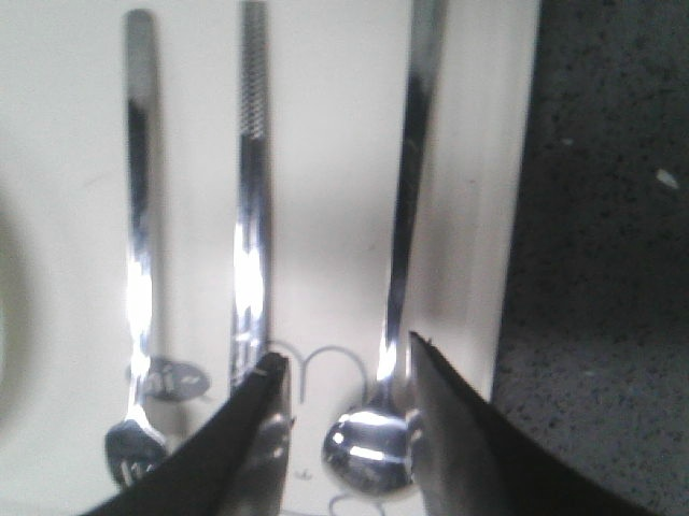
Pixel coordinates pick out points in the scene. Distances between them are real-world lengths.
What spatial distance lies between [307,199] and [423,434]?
0.294 ft

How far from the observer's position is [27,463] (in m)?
0.213

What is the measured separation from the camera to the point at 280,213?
0.175m

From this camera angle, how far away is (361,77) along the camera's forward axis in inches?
6.36

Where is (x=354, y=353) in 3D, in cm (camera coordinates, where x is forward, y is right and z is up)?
(18.2, 0.5, -3.7)

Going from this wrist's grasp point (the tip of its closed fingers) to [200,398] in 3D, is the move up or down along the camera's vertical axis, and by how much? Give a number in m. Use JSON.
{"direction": "down", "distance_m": 0.024}

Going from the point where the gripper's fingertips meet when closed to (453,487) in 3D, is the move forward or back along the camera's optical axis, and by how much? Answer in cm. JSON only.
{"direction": "back", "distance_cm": 3.6}

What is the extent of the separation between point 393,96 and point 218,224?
7.1 cm

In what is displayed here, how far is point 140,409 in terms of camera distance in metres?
0.199

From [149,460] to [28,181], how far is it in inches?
4.19

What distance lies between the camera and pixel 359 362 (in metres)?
0.183

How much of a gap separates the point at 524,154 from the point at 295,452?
0.427 feet

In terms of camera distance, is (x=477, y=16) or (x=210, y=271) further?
(x=210, y=271)

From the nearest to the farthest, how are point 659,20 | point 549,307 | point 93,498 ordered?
point 659,20
point 549,307
point 93,498

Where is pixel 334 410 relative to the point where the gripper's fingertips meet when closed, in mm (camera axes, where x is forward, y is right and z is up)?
(72, -5, -26)

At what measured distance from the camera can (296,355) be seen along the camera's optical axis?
7.32 inches

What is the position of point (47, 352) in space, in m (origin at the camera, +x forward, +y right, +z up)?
(0.200, -0.109, -0.040)

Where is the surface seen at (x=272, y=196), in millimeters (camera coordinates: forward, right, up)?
(175, -23, 16)

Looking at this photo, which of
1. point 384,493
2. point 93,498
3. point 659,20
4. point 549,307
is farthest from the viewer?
point 93,498

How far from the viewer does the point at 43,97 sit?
178 millimetres

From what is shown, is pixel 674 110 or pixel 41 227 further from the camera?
pixel 41 227

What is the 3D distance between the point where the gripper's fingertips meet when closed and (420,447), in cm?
2.0

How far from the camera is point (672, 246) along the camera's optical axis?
0.162 meters

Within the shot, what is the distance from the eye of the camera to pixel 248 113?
168 millimetres

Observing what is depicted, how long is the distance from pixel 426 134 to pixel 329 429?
0.108 meters

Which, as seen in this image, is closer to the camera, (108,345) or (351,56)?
(351,56)

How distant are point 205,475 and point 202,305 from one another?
12.1cm
